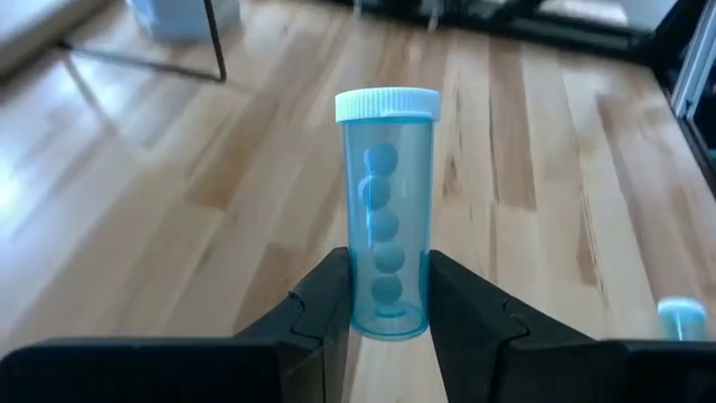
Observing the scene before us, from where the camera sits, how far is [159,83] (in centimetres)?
38.4

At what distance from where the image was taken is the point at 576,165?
36.7cm

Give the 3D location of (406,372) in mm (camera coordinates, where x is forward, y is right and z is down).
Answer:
(237, 30, 110)

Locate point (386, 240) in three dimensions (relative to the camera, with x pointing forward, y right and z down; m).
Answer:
(0.091, 0.007, 0.009)

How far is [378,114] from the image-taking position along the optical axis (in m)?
0.09

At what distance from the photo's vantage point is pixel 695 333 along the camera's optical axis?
25.6 centimetres

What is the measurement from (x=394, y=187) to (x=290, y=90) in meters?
0.34

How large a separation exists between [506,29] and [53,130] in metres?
0.54

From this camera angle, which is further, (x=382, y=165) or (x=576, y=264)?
(x=576, y=264)

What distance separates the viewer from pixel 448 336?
8.3 cm

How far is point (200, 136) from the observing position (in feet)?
1.13

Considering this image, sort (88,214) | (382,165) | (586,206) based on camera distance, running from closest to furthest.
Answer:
(382,165)
(88,214)
(586,206)

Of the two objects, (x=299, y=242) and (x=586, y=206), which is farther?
(x=586, y=206)

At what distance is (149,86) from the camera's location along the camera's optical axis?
1.247 ft

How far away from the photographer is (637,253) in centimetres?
30.9

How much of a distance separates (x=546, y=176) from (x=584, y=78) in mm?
204

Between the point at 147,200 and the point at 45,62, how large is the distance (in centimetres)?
24.2

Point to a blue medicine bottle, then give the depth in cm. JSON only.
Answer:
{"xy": [387, 213], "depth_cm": 9.0}
